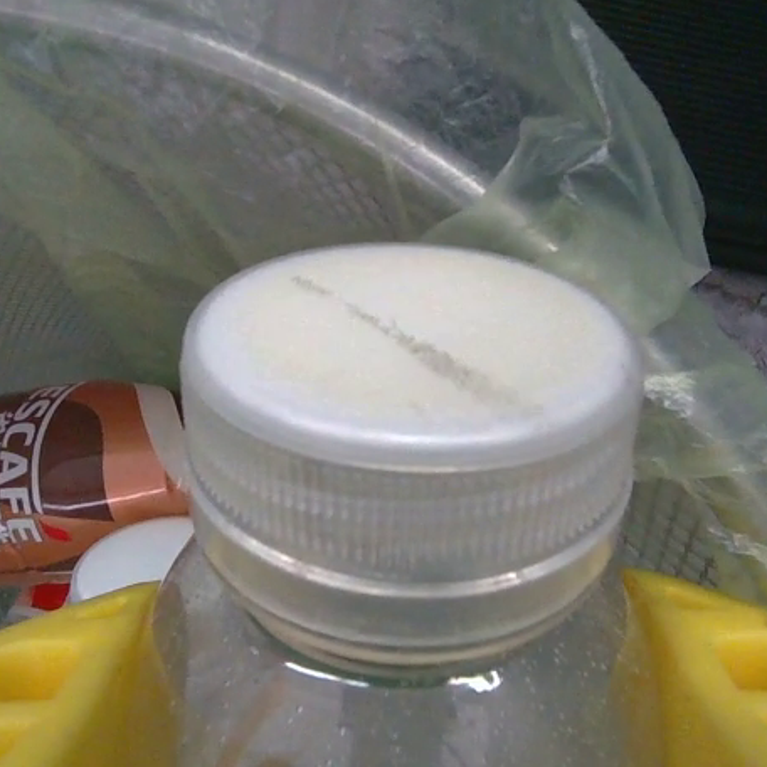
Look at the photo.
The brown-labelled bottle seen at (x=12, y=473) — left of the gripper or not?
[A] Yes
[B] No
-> A
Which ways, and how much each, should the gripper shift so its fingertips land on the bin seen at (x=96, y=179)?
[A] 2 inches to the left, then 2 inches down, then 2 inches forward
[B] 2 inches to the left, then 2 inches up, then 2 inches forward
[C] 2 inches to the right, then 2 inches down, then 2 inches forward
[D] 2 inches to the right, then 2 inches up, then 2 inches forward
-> B
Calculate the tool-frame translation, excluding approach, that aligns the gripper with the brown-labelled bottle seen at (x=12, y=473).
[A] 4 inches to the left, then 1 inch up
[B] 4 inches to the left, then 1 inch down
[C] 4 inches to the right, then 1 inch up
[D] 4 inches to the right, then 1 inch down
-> B
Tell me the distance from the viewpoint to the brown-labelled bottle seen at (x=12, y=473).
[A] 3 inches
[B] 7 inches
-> B
